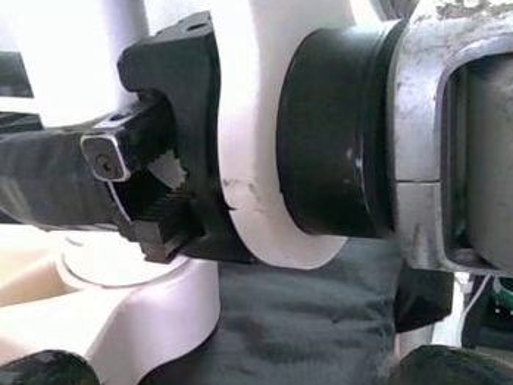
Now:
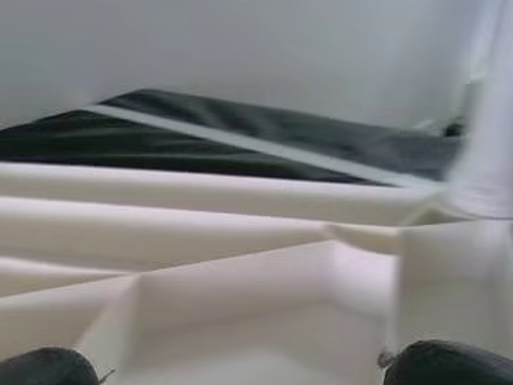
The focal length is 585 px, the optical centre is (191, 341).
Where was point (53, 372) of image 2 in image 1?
on the gripper
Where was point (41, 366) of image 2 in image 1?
on the gripper
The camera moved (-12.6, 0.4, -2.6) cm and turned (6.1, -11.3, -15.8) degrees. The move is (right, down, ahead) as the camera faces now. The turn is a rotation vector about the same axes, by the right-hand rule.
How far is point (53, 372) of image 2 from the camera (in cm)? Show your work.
In image 1: it moves with the camera, so can't triangulate
Estimated depth ≈ 8.7 cm
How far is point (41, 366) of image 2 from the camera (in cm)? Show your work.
In image 1: it moves with the camera, so can't triangulate
Estimated depth ≈ 8.7 cm
